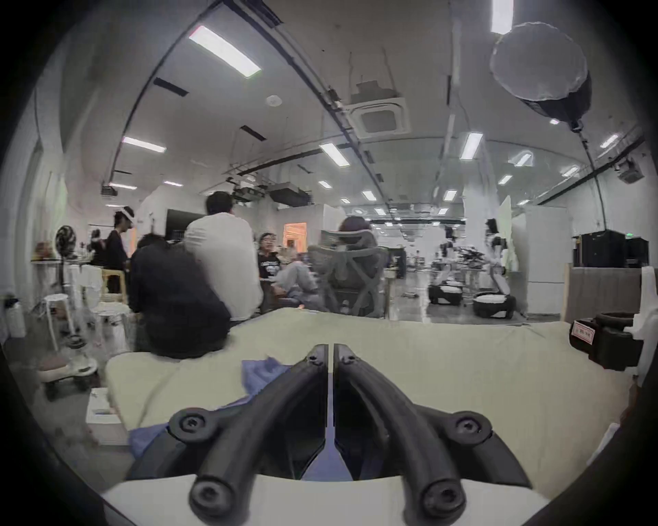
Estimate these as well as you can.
i need the depth for pixel 209,119
I need it in centimeters.
about 394 cm
whats closer to the camera pixel 398,261 or pixel 159,265
pixel 159,265
What's the spatial distance between pixel 396,373 and pixel 300,357 (centimeters)?
about 34 cm
How much farther away does pixel 308,229 sit than pixel 396,373 (centimeters)?
about 675 cm
closest to cam between pixel 300,357 and pixel 414,168?
pixel 300,357
how far is it pixel 398,261 to pixel 308,229
I need it in centimeters.
about 361 cm
